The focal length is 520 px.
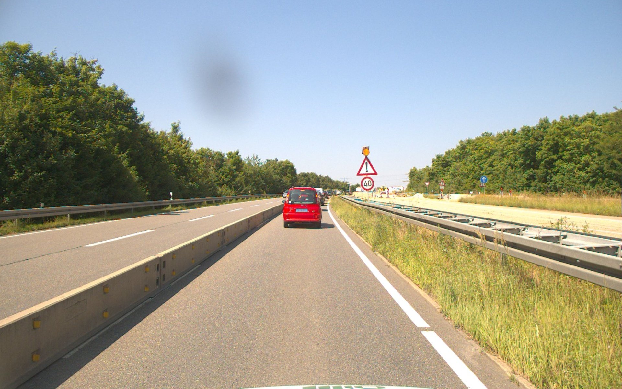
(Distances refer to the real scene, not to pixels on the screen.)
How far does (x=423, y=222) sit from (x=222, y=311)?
23.2 feet

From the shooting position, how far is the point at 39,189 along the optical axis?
23870mm

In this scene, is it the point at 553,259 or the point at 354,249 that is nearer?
the point at 553,259

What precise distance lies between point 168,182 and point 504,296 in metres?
40.8

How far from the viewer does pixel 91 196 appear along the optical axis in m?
28.7

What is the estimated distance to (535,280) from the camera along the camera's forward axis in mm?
6679

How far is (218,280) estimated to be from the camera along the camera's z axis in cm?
894

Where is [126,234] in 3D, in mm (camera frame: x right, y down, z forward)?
(-6448, 1412, 17793)

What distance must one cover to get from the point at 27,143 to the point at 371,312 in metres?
21.4

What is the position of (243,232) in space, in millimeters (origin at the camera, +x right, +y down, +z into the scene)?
(-2449, 1321, 17523)

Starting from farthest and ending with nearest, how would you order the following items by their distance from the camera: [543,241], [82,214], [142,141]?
[142,141] > [82,214] > [543,241]

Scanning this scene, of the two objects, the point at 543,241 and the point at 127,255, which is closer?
the point at 543,241

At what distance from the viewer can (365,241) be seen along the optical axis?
15991 millimetres

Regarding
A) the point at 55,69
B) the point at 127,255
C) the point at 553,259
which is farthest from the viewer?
the point at 55,69

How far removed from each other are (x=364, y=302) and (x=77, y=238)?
1228cm

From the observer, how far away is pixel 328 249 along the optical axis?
546 inches

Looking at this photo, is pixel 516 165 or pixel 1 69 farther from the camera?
pixel 516 165

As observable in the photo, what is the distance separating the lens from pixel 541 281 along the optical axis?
6.85 meters

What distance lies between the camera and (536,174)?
6631cm

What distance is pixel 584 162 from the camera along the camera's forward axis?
60.9 m

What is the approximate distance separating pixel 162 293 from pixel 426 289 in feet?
13.1

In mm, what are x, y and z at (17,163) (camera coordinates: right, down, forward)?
(-13050, -1176, 22870)

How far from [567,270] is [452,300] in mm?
1522
